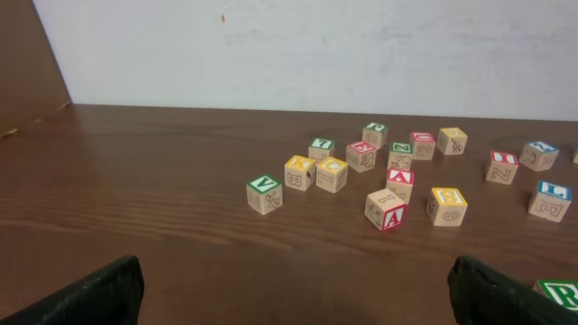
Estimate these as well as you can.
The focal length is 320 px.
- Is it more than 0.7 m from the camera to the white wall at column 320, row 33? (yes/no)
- no
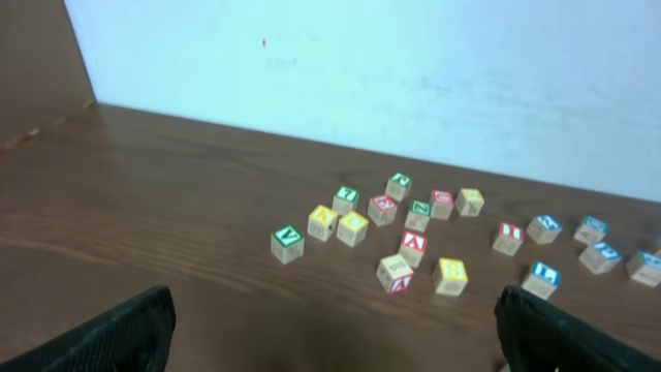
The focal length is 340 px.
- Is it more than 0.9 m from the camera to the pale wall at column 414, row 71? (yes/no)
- no
